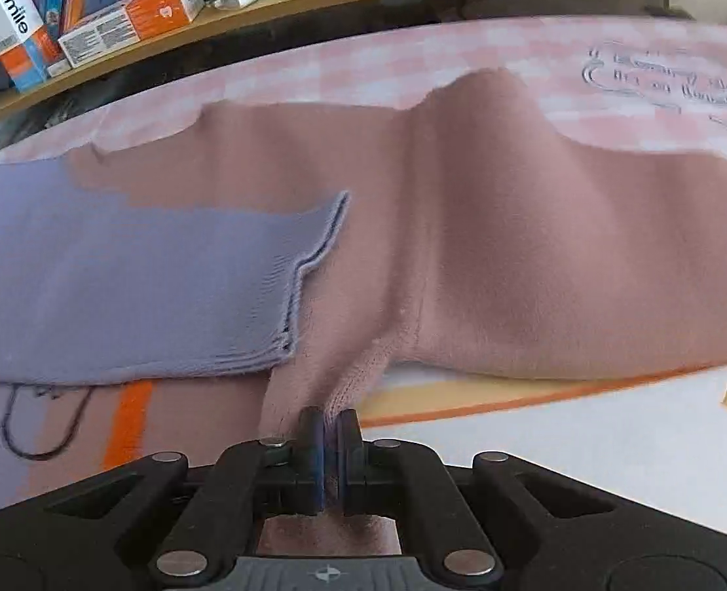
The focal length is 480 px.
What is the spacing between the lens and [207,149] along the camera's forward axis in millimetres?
267

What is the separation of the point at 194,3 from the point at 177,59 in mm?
179

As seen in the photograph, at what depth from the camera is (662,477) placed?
136 mm

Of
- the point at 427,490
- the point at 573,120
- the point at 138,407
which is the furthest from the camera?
the point at 573,120

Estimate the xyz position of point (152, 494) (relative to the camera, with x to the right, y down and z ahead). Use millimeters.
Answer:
(-34, 32, 70)

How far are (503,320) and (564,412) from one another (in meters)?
0.041

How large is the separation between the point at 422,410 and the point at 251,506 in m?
0.103

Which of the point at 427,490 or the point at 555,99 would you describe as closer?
the point at 427,490

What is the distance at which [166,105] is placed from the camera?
366 millimetres

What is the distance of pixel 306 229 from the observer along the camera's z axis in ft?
0.647

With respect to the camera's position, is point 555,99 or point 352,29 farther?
point 352,29

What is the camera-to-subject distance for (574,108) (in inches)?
10.21

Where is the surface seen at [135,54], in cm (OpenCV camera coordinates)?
(-21.5, -23.5, 39.4)

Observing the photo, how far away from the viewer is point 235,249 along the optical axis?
0.196m

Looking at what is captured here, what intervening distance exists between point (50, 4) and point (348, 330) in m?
0.520

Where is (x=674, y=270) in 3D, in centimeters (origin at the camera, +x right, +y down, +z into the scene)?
(11.9, -1.0, 15.9)

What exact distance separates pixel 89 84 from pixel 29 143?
15.4cm

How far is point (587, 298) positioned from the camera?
169mm

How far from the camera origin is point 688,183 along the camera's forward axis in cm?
17.8

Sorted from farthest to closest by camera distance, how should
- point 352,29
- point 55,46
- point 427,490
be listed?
point 352,29 > point 55,46 > point 427,490

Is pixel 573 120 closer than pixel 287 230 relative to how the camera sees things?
No

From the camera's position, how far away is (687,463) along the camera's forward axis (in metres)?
0.136

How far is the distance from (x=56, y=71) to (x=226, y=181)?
0.361 meters
